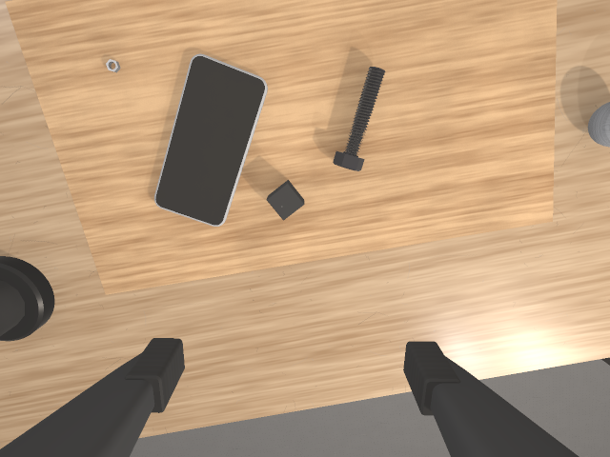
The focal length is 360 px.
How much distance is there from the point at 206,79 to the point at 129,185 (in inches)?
5.13

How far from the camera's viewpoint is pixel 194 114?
0.332 metres

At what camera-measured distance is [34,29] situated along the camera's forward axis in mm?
318

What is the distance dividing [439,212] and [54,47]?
399 mm

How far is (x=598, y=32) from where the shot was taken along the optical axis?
329mm

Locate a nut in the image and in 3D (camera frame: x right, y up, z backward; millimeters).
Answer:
(110, 66), at (-178, 149, -325)

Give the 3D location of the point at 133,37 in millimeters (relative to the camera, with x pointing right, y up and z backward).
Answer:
(-155, 173, -321)

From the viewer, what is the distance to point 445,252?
0.382 metres

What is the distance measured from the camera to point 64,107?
335 millimetres

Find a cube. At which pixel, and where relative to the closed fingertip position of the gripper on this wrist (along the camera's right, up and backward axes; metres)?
[285, 200], offset (-0.015, 0.064, -0.231)

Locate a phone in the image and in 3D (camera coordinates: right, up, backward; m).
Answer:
(210,140), at (-0.090, 0.084, -0.338)

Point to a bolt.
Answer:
(360, 120)

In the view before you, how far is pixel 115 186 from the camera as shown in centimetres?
35.6

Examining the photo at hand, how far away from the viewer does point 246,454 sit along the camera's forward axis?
154.9cm

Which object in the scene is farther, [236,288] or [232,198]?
[236,288]

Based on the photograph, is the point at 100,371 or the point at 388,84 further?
the point at 100,371

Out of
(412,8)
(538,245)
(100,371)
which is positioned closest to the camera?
(412,8)

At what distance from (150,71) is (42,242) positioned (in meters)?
0.210

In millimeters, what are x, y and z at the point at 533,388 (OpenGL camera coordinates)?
(959, -675, -1493)

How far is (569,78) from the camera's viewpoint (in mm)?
339

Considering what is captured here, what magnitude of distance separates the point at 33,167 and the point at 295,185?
0.847 ft
